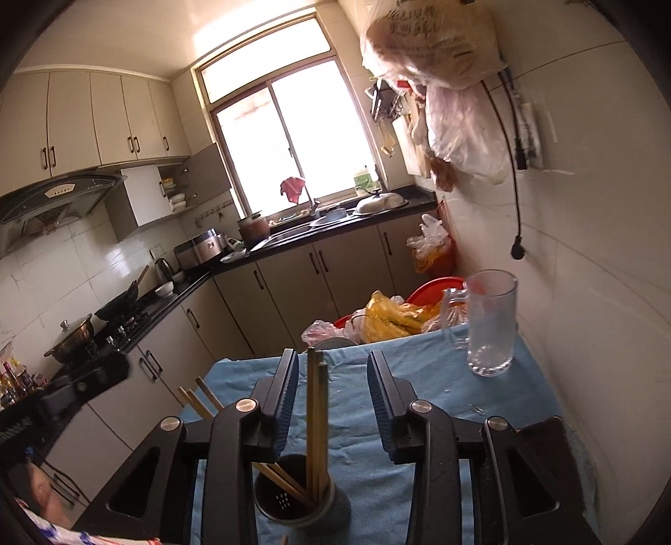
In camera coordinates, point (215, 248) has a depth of 1.62m.
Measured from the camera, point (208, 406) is 0.48m away.
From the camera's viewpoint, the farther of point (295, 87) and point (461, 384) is point (295, 87).
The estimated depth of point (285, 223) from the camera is 1.91m.
